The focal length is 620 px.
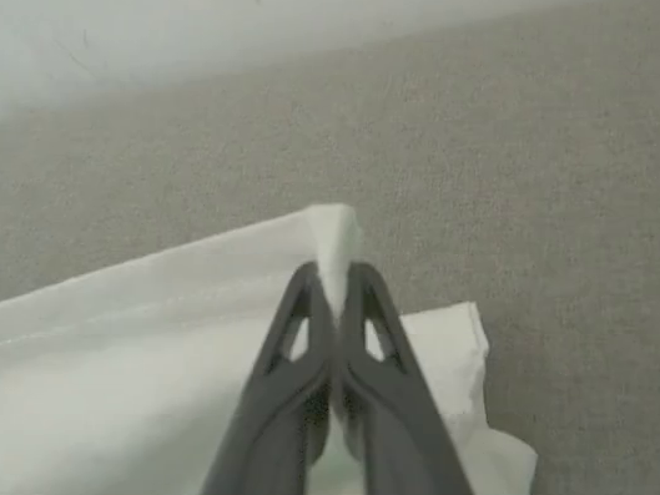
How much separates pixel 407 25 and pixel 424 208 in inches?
12.08

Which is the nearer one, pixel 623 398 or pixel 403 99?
pixel 623 398

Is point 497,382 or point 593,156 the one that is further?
point 593,156

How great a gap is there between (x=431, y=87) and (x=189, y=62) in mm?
383

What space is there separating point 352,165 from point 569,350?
0.545 ft

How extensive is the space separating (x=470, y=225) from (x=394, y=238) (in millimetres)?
40

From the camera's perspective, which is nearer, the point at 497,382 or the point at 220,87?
the point at 497,382

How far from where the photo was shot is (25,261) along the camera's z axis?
16.90 inches

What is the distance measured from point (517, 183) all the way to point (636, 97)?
0.08 meters

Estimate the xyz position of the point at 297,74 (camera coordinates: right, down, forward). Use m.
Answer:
(-0.025, -0.130, 0.451)

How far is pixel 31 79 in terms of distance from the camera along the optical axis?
77.1cm

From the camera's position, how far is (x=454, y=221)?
314mm

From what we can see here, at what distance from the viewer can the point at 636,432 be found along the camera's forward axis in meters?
0.23

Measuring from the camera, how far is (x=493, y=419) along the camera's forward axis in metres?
0.25

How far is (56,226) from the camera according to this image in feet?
1.46

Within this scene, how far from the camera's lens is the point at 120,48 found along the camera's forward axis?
2.241 feet

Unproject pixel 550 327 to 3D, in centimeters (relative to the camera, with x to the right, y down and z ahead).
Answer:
(9.4, 3.4, 26.5)

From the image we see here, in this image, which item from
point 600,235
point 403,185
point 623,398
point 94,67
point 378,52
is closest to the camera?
point 623,398

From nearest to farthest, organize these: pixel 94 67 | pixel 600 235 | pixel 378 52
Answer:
pixel 600 235 → pixel 378 52 → pixel 94 67

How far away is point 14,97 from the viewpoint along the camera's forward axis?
812mm

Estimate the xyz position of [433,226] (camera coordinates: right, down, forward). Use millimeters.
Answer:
(53, -11, 317)

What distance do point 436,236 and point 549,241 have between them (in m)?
0.06

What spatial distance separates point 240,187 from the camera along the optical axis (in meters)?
0.39
